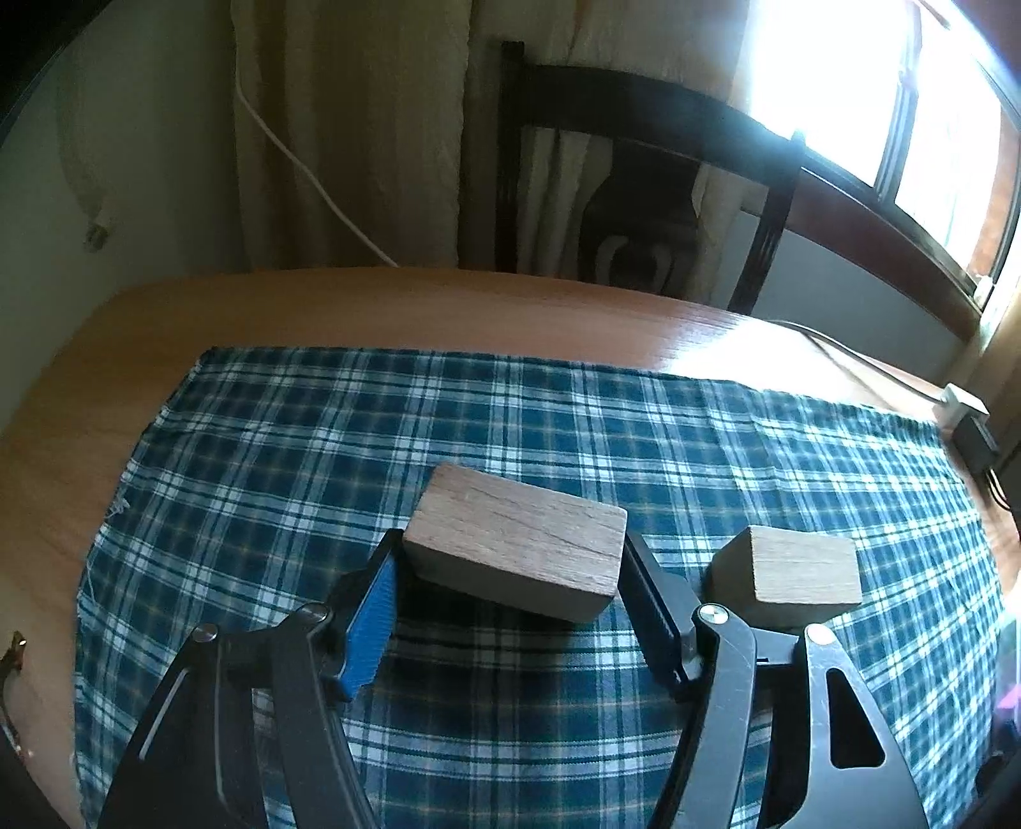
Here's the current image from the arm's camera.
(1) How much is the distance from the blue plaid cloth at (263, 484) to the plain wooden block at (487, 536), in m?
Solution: About 0.103 m.
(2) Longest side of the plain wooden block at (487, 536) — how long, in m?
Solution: About 0.060 m.
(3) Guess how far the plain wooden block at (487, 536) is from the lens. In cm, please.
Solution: About 10.5 cm.
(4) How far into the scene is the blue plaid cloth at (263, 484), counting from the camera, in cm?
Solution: About 14.0 cm.
